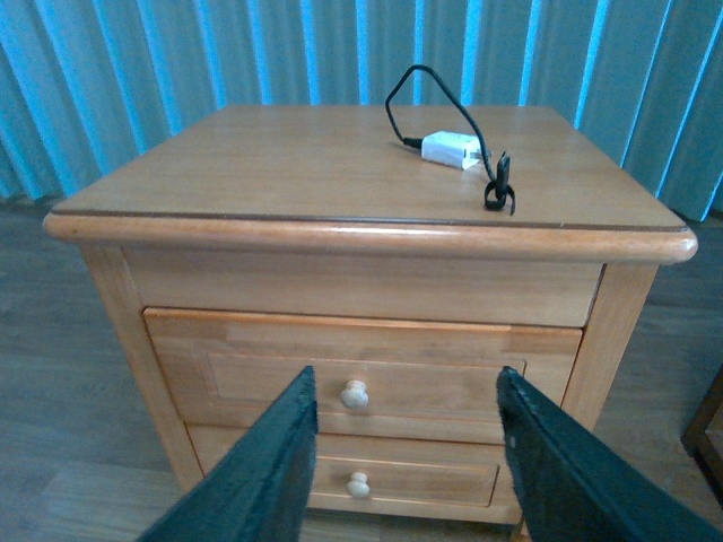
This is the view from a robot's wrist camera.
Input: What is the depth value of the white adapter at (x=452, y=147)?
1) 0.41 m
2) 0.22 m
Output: 1) 0.41 m
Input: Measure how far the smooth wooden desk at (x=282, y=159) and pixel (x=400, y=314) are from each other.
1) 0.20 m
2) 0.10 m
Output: 1) 0.20 m
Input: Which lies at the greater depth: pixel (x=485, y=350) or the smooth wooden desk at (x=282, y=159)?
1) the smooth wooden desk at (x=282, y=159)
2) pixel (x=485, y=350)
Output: 1) the smooth wooden desk at (x=282, y=159)
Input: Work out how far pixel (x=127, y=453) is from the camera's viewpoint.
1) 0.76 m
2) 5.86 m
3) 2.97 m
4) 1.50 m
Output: 1) 0.76 m
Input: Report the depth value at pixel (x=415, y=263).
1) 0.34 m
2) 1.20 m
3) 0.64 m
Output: 1) 0.34 m
